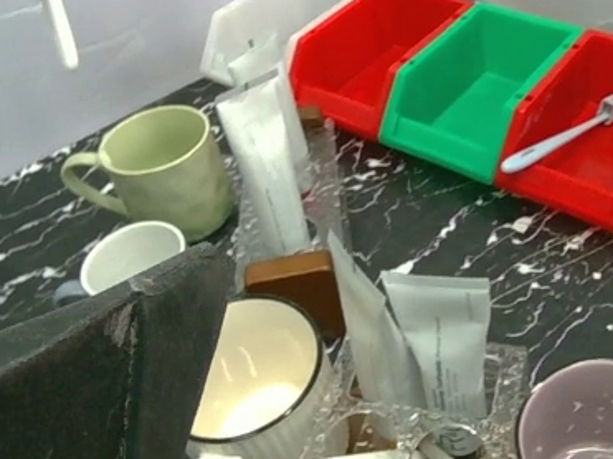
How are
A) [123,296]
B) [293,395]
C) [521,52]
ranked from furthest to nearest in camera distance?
[521,52], [293,395], [123,296]

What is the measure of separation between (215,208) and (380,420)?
302mm

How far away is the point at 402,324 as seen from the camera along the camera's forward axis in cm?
34.4

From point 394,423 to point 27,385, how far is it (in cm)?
29.6

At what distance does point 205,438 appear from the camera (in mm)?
368

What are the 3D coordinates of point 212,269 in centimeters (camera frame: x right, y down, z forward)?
(-1.7, 0.8, 14.8)

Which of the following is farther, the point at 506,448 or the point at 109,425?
the point at 506,448

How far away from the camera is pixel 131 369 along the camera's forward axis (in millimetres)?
115

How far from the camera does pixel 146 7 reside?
0.773 metres

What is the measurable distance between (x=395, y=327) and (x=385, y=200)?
30.5 centimetres

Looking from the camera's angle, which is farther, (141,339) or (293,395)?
(293,395)

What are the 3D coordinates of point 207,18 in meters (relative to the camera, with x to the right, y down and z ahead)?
(-0.106, -0.233, 0.816)

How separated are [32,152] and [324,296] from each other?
1.370ft

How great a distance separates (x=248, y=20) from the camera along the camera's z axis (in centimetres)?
80.1

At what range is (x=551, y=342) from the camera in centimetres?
49.5

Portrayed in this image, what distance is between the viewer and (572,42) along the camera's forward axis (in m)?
0.614

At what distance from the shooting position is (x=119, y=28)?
769 millimetres

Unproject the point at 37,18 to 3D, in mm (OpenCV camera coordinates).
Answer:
(-247, -199, 724)

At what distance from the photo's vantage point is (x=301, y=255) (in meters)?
0.501

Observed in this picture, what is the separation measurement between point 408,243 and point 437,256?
0.093 feet

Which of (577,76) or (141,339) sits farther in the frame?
(577,76)

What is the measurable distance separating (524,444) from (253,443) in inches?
5.16

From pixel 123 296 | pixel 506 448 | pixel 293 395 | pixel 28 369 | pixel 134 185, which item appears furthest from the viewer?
pixel 134 185
